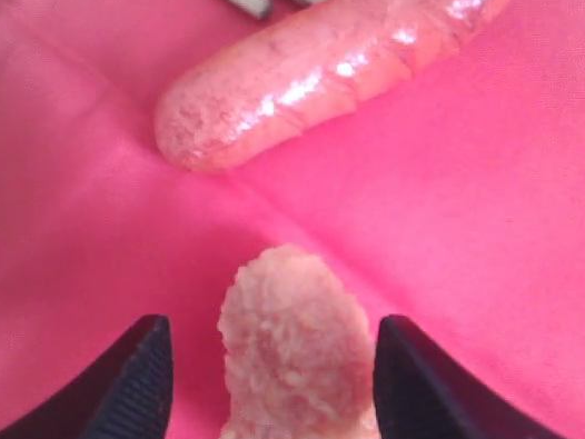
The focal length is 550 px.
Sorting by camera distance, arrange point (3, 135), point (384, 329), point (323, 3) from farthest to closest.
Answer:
1. point (3, 135)
2. point (323, 3)
3. point (384, 329)

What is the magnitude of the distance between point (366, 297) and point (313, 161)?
0.127ft

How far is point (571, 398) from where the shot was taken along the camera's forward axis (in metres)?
0.137

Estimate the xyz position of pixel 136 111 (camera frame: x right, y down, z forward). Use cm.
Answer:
(-4.4, -3.1, 15.4)

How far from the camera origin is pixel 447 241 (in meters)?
0.143

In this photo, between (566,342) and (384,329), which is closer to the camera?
(384,329)

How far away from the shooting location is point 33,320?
14.8 centimetres

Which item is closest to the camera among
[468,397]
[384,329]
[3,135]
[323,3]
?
[468,397]

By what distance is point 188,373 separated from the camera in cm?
14.5

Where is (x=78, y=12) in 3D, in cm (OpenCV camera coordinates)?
(-6.4, -6.2, 16.1)

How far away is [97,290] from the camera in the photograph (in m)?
0.148

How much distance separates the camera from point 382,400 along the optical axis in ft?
0.376

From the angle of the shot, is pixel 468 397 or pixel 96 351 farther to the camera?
pixel 96 351

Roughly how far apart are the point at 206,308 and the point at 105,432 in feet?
0.230

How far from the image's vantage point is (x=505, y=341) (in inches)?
5.50

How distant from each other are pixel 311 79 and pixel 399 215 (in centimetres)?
4.3

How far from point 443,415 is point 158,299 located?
87 mm

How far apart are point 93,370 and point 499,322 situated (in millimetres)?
98

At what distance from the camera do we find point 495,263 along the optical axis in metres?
0.142

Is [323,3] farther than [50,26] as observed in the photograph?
No

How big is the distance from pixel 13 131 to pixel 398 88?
0.362 feet

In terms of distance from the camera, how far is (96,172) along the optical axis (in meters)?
0.152

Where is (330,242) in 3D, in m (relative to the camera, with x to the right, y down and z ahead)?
(0.010, 0.006, 0.146)
